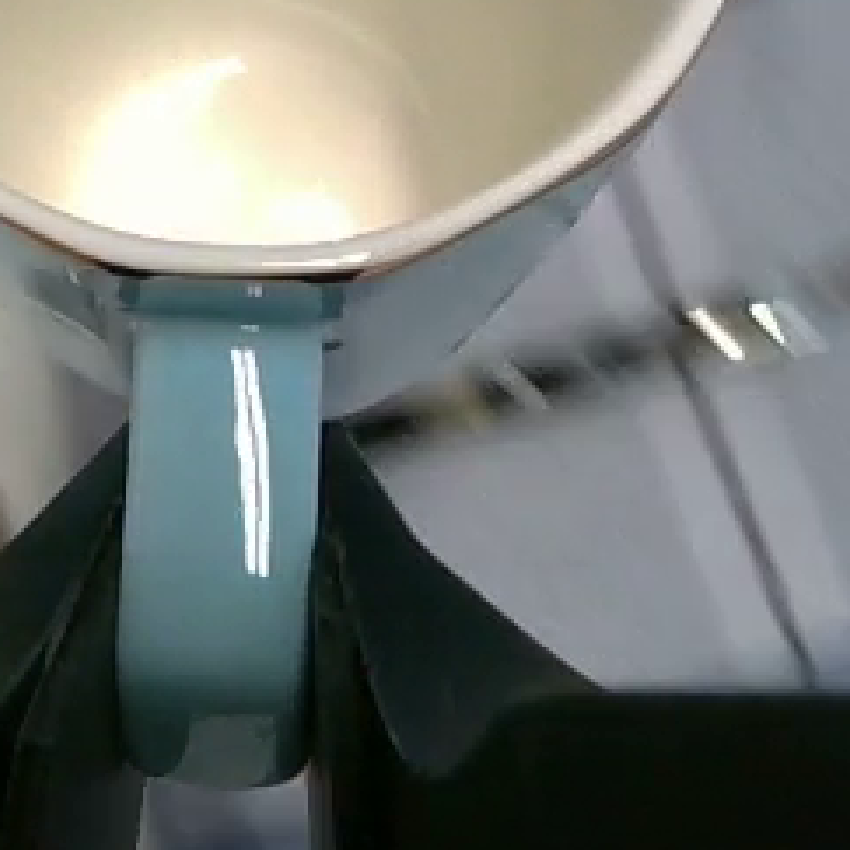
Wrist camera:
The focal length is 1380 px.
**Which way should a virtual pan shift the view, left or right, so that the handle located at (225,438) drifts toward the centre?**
left

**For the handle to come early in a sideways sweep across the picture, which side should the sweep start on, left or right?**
left

